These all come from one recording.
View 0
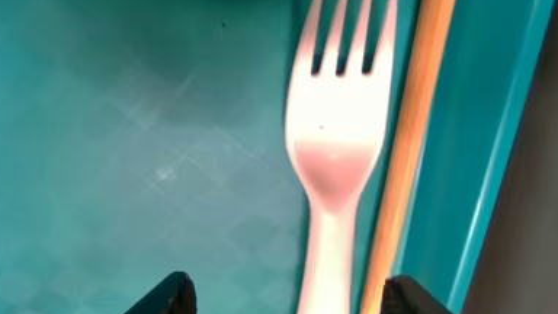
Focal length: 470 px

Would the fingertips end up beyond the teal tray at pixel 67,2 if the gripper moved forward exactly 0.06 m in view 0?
Yes
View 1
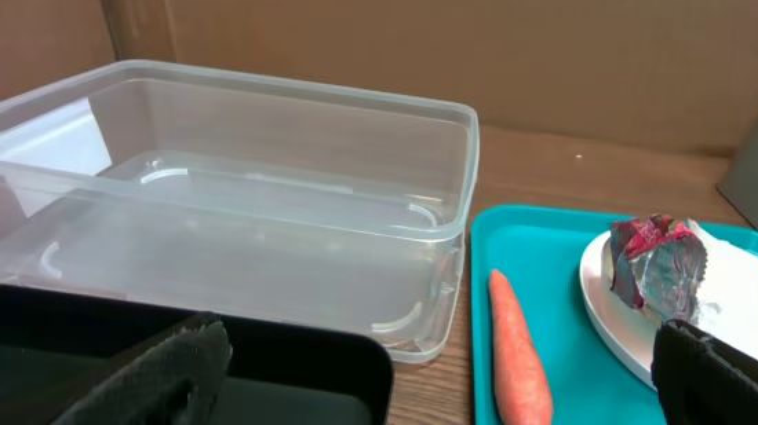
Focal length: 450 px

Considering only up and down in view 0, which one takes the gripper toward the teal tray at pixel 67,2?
Up
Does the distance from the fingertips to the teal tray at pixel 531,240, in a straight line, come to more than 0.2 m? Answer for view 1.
Yes
